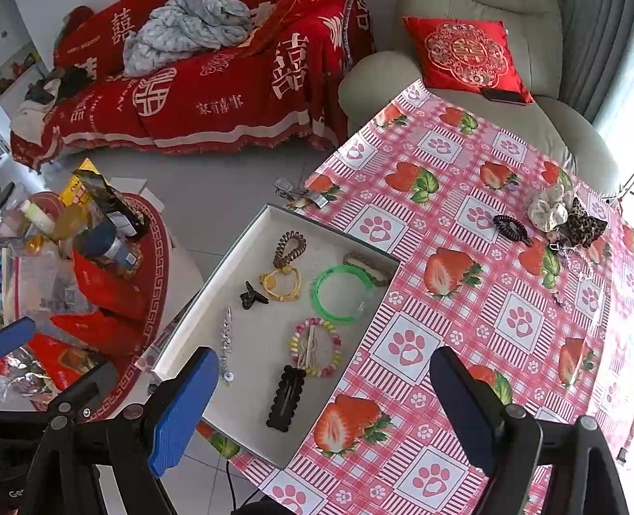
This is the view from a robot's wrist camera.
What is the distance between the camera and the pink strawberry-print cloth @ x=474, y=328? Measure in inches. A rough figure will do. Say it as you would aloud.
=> Thirteen inches.
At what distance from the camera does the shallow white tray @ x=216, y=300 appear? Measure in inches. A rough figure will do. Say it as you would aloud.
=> Fifteen inches.
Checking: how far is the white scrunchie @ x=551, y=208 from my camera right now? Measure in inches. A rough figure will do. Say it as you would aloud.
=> Fifteen inches.
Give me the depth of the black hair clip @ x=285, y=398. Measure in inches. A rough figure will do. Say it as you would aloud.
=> Twelve inches.
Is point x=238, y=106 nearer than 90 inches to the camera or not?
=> Yes.
